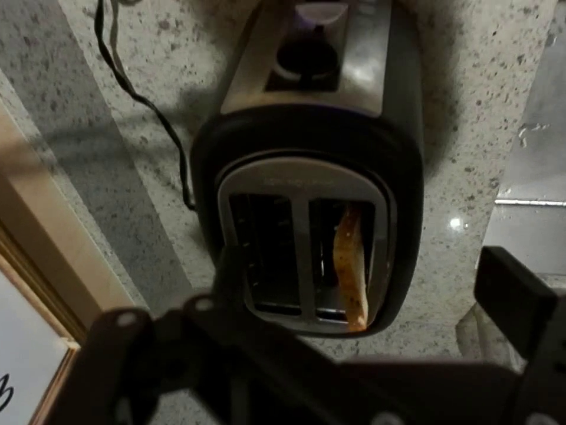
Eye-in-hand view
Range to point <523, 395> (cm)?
7.6 cm.

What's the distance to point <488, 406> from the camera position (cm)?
8.3 cm.

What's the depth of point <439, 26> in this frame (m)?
0.365 m.

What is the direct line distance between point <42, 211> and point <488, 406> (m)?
0.438 m.

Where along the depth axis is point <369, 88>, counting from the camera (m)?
0.244 m.

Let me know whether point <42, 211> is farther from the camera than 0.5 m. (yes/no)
No.

